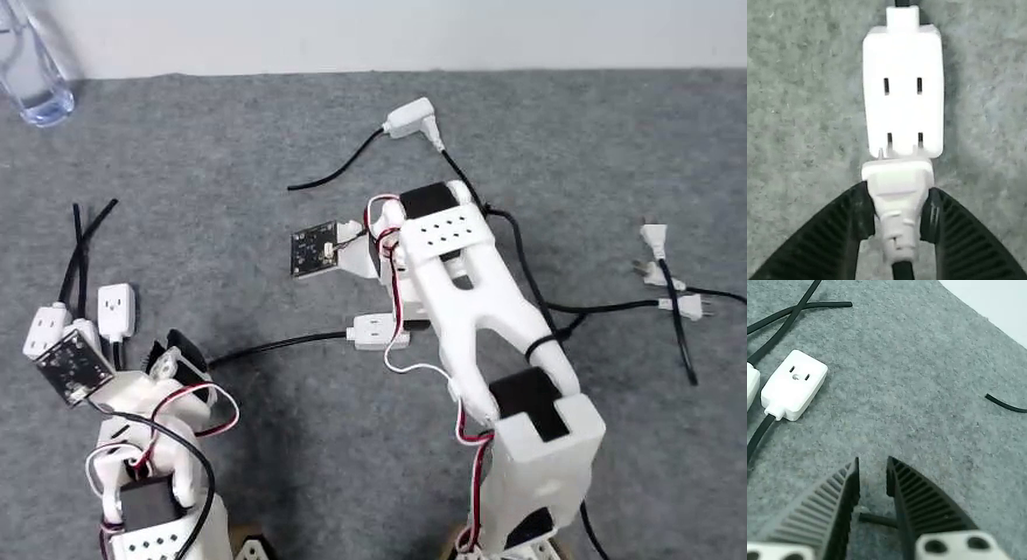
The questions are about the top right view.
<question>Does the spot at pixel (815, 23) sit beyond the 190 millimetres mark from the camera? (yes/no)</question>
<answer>no</answer>
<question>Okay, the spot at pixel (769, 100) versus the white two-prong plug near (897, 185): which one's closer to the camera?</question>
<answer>The white two-prong plug near (897, 185) is nearer the lens.</answer>
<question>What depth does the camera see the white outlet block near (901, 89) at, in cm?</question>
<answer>13.3 centimetres.</answer>
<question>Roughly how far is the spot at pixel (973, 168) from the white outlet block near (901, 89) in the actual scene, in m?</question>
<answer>I get 0.058 metres.</answer>
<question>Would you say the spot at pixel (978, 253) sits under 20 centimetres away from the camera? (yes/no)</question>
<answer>yes</answer>
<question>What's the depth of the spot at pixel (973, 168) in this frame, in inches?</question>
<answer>I'd say 6.5 inches.</answer>
